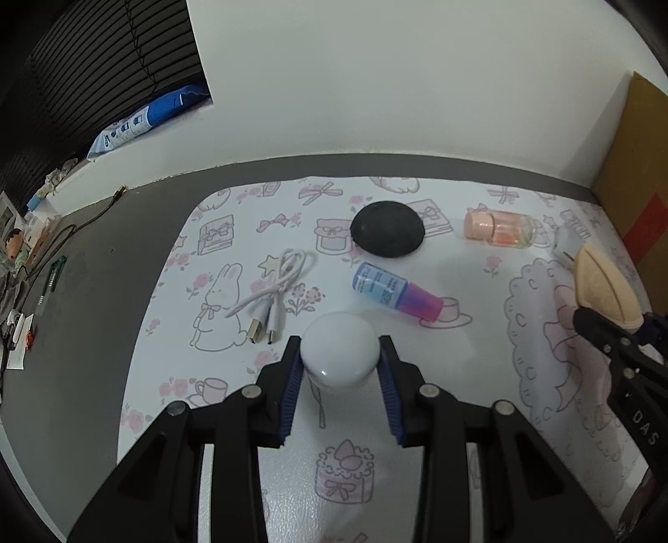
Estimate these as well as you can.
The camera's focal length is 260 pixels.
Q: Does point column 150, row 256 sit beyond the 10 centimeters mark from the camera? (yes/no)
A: Yes.
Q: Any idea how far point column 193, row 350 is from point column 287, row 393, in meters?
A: 0.110 meters.
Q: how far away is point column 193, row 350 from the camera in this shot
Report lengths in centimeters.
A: 15.0 centimeters.
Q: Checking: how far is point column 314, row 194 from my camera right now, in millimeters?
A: 222 millimeters.
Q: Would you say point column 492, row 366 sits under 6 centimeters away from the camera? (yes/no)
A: No.
